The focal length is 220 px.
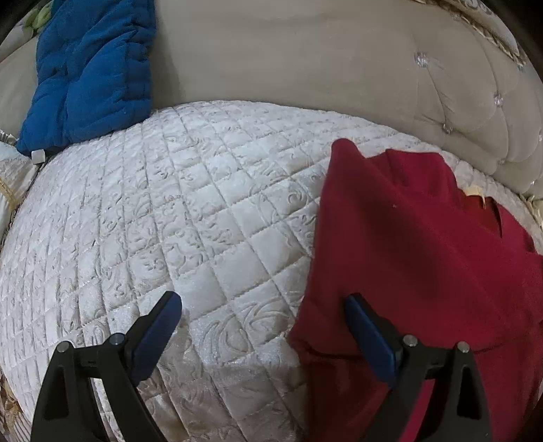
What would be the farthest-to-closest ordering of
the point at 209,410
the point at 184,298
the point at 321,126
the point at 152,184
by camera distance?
the point at 321,126 > the point at 152,184 > the point at 184,298 > the point at 209,410

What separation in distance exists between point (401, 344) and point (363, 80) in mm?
319

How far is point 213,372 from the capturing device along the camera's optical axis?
98mm

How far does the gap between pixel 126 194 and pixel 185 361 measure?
0.169 meters

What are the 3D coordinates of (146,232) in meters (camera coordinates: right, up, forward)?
(-0.103, -0.008, 0.155)

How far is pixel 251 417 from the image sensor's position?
0.267 ft

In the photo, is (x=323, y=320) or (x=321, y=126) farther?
(x=321, y=126)

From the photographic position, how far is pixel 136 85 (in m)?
0.248

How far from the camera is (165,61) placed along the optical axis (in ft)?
0.941

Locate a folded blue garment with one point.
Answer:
(92, 68)

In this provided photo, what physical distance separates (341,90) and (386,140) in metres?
0.103

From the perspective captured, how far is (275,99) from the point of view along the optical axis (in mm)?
311

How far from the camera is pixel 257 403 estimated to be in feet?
0.287

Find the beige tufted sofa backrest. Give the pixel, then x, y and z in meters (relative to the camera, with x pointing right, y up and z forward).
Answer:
(305, 58), at (0.053, 0.241, 0.246)

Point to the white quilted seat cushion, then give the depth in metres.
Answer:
(186, 219), 0.163 metres

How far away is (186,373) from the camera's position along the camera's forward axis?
9.6 centimetres

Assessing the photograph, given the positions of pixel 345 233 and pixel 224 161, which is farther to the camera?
pixel 224 161

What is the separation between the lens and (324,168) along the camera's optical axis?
19.7 cm

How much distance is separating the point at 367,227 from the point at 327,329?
0.215 ft

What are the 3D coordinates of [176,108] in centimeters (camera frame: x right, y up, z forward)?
(-16.6, 20.5, 31.9)

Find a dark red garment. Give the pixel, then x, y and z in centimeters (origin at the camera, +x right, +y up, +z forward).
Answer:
[417,247], at (8.7, -1.4, 10.6)
